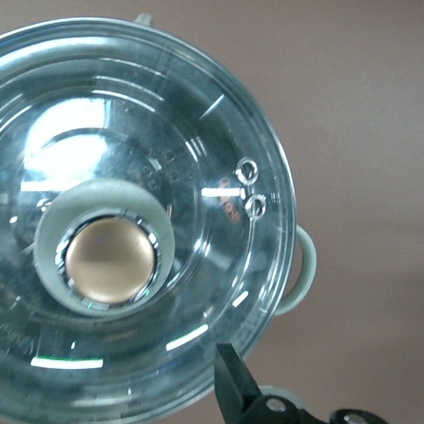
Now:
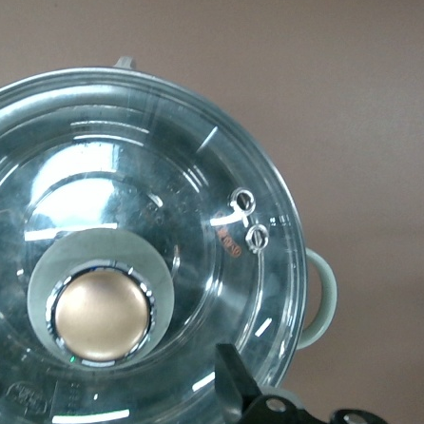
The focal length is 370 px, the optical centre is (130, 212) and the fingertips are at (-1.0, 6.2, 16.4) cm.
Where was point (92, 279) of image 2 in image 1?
[103, 226]
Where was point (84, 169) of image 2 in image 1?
[87, 125]
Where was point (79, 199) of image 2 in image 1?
[75, 154]
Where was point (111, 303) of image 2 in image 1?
[121, 250]
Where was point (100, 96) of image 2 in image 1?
[118, 50]
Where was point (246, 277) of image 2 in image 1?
[234, 246]
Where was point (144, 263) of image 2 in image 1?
[152, 217]
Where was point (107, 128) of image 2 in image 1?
[114, 85]
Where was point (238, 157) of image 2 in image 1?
[244, 128]
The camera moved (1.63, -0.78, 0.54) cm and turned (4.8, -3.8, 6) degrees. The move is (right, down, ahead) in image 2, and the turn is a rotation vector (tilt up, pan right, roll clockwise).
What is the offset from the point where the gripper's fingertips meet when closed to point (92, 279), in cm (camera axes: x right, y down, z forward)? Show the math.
Same point in image 1: (103, 226)
Lens distortion: small
Without the rotation = (103, 226) rotated by (-4.8, 3.8, -6) degrees = (131, 259)
Shift in x = 131 − 92 = 39 px
Pixels from centre = 131 − 130 = 1 px
Depth = (focal length × move right − pixels from centre × move ahead) / shift = (370 × 1.63 − 1 × 0.54) / 39 = (603.1 − 0.54) / 39 = 602.56 / 39 = 15.5 cm
Right of the camera = (x − centre x) × depth / focal length = (92 − 130) × 15.5 / 370 = -1.6 cm
Down from the camera = (y − centre y) × depth / focal length = (279 − 212) × 15.5 / 370 = 2.8 cm
Offset = (right, down, depth) − fingertips = (-1.6, 2.8, 15.5) − (-1.0, 6.2, 16.4) = (-0.6, -3.4, -0.9) cm
If I closed now, would that point be between the fingertips? no
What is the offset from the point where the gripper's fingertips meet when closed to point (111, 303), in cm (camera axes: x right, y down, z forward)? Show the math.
Same point in image 1: (121, 250)
Lens distortion: small
Without the rotation = (121, 250) rotated by (-4.8, 3.8, -6) degrees = (151, 281)
Shift in x = 151 − 111 = 40 px
Pixels from centre = 151 − 130 = 21 px
Depth = (focal length × move right − pixels from centre × move ahead) / shift = (370 × 1.63 − 21 × 0.54) / 40 = (603.1 − 11.34) / 40 = 591.76 / 40 = 14.8 cm
Right of the camera = (x − centre x) × depth / focal length = (111 − 130) × 14.8 / 370 = -0.8 cm
Down from the camera = (y − centre y) × depth / focal length = (303 − 212) × 14.8 / 370 = 3.6 cm
Offset = (right, down, depth) − fingertips = (-0.8, 3.6, 14.8) − (-1.0, 6.2, 16.4) = (0.2, -2.6, -1.6) cm
If I closed now, would that point be between the fingertips? no
